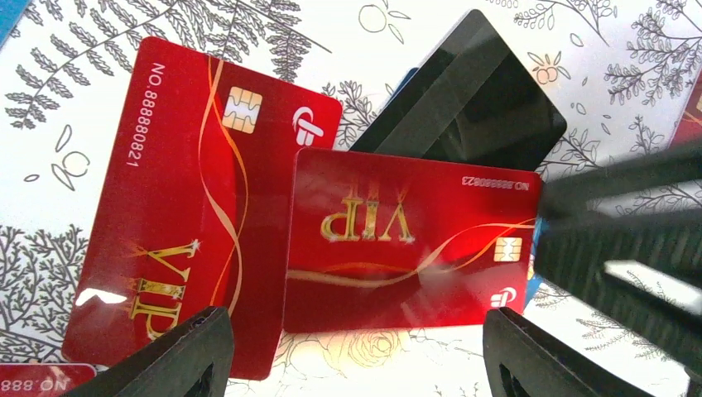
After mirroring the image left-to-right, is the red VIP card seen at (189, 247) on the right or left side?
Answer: right
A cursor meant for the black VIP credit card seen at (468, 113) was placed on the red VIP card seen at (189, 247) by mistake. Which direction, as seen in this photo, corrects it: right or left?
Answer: right
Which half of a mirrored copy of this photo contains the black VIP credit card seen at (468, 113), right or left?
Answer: left
